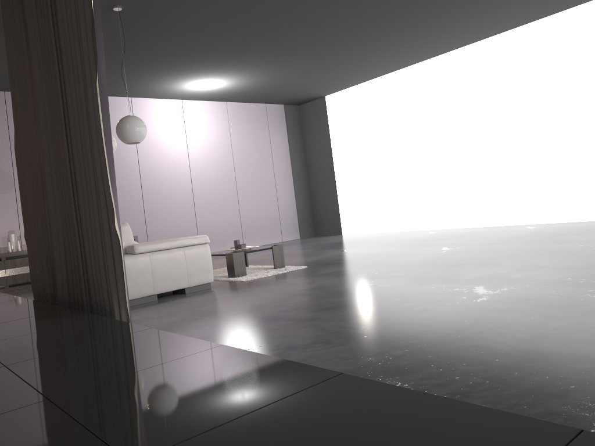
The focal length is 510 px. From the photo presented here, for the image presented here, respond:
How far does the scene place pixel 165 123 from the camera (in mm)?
9544

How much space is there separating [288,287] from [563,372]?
9.66ft

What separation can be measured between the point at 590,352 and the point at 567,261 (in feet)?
7.76

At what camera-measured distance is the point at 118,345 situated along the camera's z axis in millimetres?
1741

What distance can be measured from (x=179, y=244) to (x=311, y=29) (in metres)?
3.53

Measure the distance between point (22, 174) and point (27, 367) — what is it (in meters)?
2.74

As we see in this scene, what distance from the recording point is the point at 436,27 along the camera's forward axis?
24.1 feet

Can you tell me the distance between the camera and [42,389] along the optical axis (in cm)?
133

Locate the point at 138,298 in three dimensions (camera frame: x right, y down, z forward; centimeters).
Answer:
(-142, 90, 460)

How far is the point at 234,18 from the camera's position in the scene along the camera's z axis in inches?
239

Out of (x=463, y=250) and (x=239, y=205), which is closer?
(x=463, y=250)

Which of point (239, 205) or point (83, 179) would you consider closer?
point (83, 179)

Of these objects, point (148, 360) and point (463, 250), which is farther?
point (463, 250)

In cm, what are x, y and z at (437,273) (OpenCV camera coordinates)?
(117, 64, 432)

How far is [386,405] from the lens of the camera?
3.17 feet

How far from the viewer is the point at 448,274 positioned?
4.17 meters

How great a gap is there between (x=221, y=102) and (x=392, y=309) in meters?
7.95

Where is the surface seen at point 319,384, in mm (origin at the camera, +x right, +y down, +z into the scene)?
(49, 407, 1117)

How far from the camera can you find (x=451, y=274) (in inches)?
163

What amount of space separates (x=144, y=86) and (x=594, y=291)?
24.3ft

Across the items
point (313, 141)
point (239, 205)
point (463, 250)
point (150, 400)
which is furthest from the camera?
point (313, 141)

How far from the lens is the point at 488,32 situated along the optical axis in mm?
7873

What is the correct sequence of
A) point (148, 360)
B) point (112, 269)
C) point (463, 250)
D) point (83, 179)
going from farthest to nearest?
point (463, 250) > point (83, 179) > point (112, 269) > point (148, 360)
